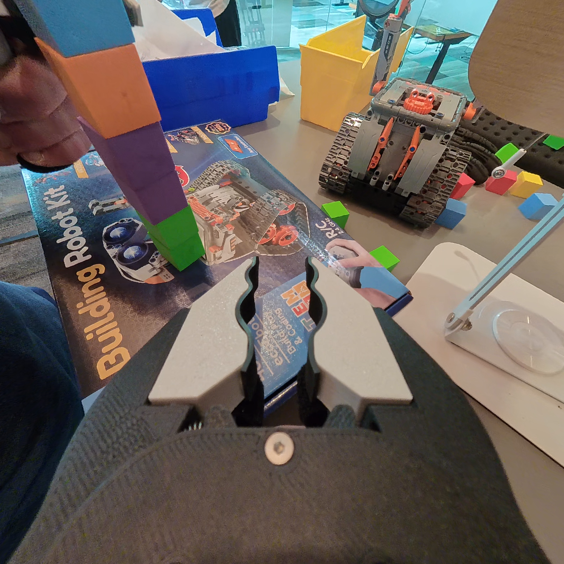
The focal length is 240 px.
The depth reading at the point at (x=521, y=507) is 0.168 meters.
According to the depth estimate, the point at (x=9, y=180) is 1.810 meters from the camera.
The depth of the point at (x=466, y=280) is 0.270 meters.
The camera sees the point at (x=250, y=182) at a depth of 0.246 meters.
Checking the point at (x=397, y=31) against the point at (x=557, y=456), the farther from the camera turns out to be the point at (x=397, y=31).
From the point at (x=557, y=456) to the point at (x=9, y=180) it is 2.927 meters.
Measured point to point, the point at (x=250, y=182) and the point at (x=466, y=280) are 0.260 meters apart.
